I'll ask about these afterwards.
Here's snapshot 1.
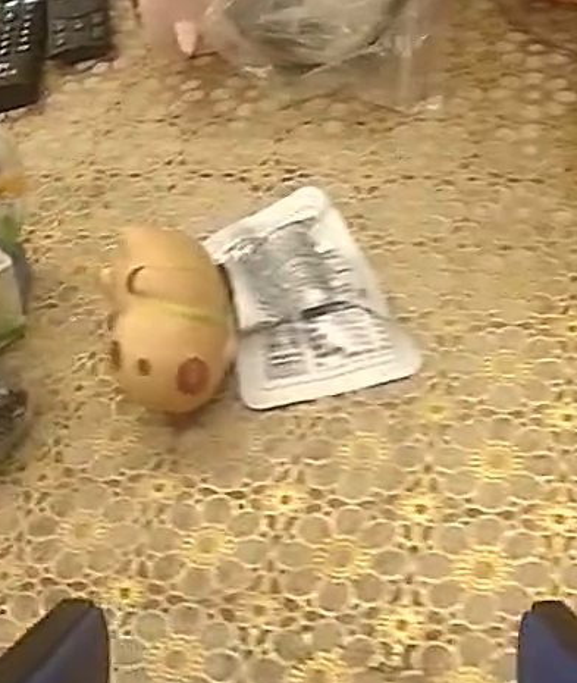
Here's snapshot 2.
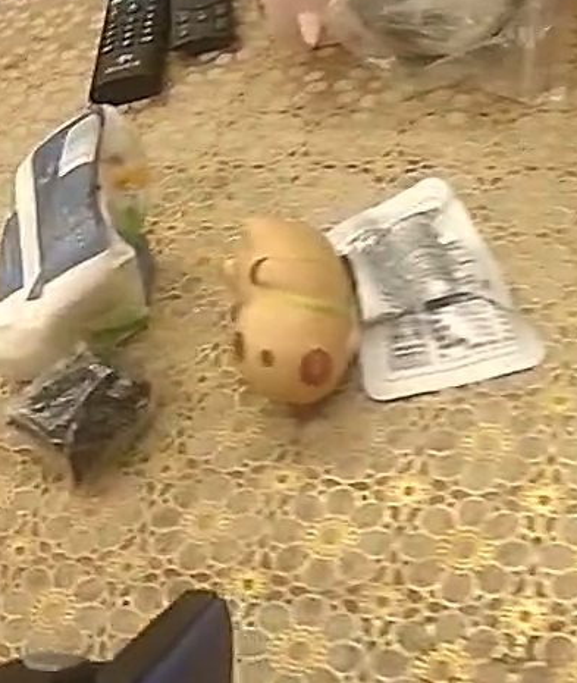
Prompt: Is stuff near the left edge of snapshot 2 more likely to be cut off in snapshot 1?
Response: yes

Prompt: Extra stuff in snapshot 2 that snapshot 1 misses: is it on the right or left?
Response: left

